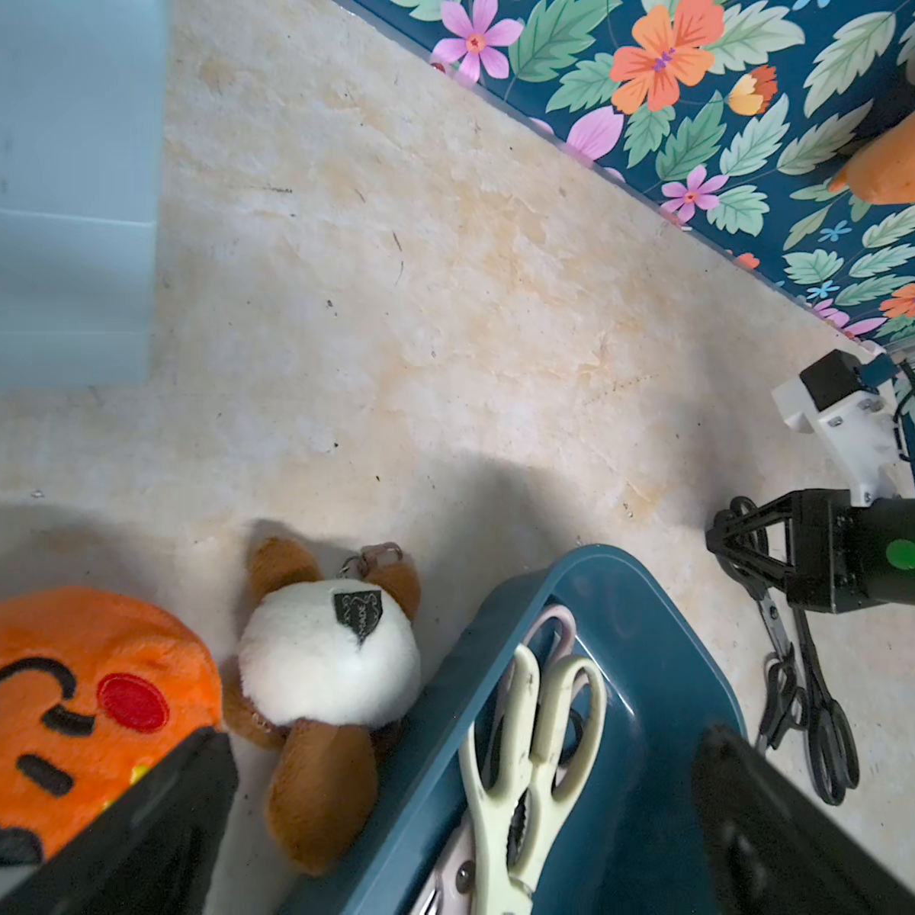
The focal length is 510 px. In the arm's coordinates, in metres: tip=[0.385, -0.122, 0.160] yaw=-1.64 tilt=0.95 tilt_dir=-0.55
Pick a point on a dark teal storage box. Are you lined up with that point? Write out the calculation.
Dark teal storage box: at (625, 862)
Where the gripper would land if lowered vertically: (306, 705)
Offset right in the picture ≈ 0.176 m
Offset up in the picture ≈ -0.078 m
Picture right, in the arm's axes = (cos(yaw), sin(yaw)) = (cos(-1.64), sin(-1.64)) = (-0.069, -0.998)
Picture up, in the arm's axes = (-sin(yaw), cos(yaw)) = (0.998, -0.069)
Move = offset right × picture right + offset up × picture up = 0.176 × (-0.069, -0.998) + (-0.078) × (0.998, -0.069) = (-0.090, -0.170) m
Target = tip + move = (0.385, -0.122) + (-0.090, -0.170) = (0.295, -0.292) m
Distance to move = √((-0.090)² + (-0.170)²) = 0.192 m
Lined up (within 0.02 m)? 0.192 ≥ 0.02, so no
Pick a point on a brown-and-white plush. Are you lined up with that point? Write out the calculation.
Brown-and-white plush: at (320, 697)
Where the gripper would land if lowered vertically: (306, 705)
Offset right in the picture ≈ 0.004 m
Offset up in the picture ≈ 0.002 m
Picture right, in the arm's axes = (cos(yaw), sin(yaw)) = (cos(-1.64), sin(-1.64)) = (-0.069, -0.998)
Picture up, in the arm's axes = (-sin(yaw), cos(yaw)) = (0.998, -0.069)
Move = offset right × picture right + offset up × picture up = 0.004 × (-0.069, -0.998) + 0.002 × (0.998, -0.069) = (0.002, -0.004) m
Target = tip + move = (0.385, -0.122) + (0.002, -0.004) = (0.387, -0.126) m
Distance to move = √(0.002² + (-0.004)²) = 0.004 m
Lined up (within 0.02 m)? 0.004 < 0.02, so yes
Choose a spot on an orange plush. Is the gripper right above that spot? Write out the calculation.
Orange plush: at (50, 694)
Where the gripper would land if lowered vertically: (306, 705)
Offset right in the picture ≈ -0.073 m
Offset up in the picture ≈ 0.007 m
Picture right, in the arm's axes = (cos(yaw), sin(yaw)) = (cos(-1.64), sin(-1.64)) = (-0.069, -0.998)
Picture up, in the arm's axes = (-sin(yaw), cos(yaw)) = (0.998, -0.069)
Move = offset right × picture right + offset up × picture up = -0.073 × (-0.069, -0.998) + 0.007 × (0.998, -0.069) = (0.012, 0.072) m
Target = tip + move = (0.385, -0.122) + (0.012, 0.072) = (0.397, -0.050) m
Distance to move = √(0.012² + 0.072²) = 0.073 m
Lined up (within 0.02 m)? 0.073 ≥ 0.02, so no
